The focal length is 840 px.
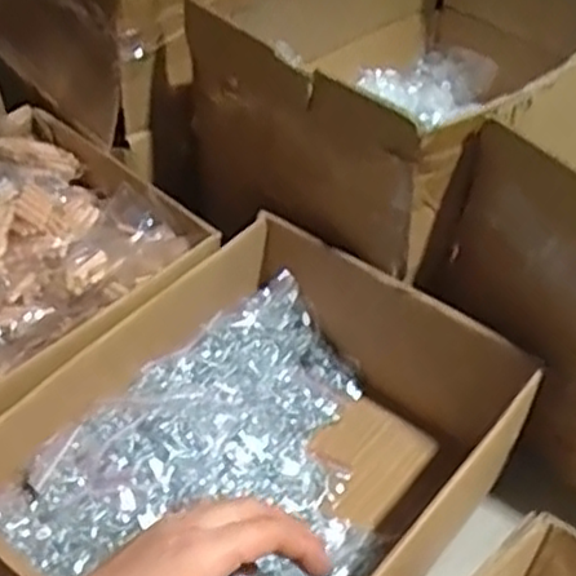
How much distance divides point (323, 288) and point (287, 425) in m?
0.108

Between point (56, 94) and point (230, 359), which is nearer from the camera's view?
point (230, 359)

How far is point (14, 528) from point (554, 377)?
371 mm

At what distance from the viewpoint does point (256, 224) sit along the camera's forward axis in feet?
2.046

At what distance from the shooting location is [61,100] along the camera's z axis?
72.4 centimetres

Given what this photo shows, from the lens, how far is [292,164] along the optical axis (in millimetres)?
647

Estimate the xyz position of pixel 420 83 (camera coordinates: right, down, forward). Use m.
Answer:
(0.126, -0.194, 0.835)

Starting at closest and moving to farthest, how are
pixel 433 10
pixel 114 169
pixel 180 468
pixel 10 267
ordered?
pixel 180 468
pixel 10 267
pixel 114 169
pixel 433 10

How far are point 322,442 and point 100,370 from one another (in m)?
0.176

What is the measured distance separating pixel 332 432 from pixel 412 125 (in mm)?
238

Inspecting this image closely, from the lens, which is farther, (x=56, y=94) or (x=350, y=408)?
(x=56, y=94)

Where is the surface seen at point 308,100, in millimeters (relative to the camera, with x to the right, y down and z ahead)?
(13, -123, 571)

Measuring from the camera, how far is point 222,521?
0.411m

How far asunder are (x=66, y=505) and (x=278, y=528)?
16.7 centimetres

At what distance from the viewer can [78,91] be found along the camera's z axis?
0.713 metres

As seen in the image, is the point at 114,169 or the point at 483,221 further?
the point at 114,169

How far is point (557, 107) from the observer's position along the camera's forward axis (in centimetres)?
56.7

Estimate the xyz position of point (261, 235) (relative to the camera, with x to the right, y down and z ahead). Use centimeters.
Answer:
(-2.0, -3.8, 63.1)

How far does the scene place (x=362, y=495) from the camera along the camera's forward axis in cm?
59.1

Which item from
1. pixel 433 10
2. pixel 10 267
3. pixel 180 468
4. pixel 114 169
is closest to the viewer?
pixel 180 468

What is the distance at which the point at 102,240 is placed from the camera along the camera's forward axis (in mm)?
634

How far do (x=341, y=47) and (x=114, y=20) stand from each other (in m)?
0.238

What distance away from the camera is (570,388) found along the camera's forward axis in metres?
0.568
